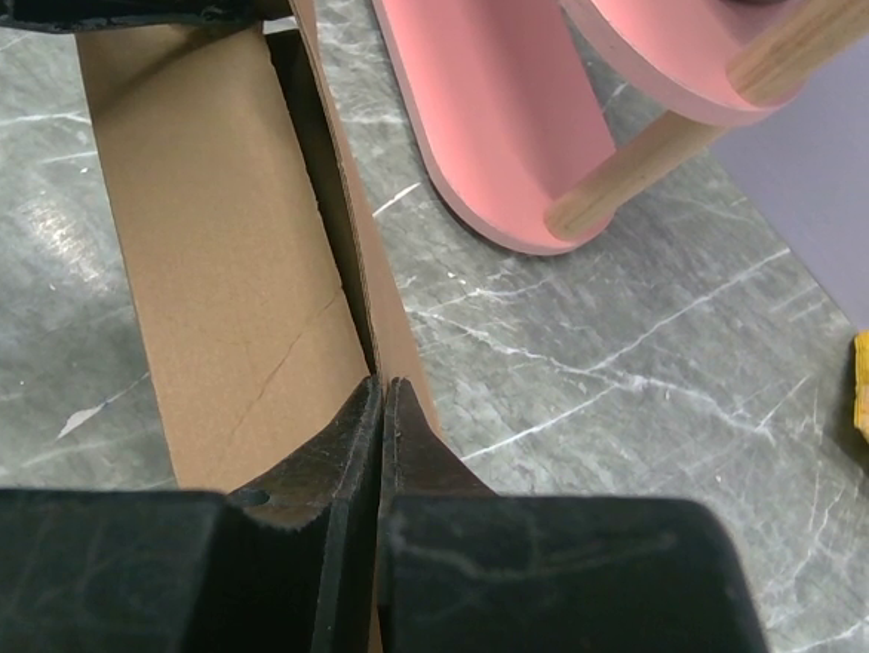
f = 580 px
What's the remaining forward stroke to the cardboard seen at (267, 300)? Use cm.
3.6 centimetres
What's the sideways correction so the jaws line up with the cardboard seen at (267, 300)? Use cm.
3.7 centimetres left
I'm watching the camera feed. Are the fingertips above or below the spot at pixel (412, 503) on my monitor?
above
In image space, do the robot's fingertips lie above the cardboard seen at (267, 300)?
no
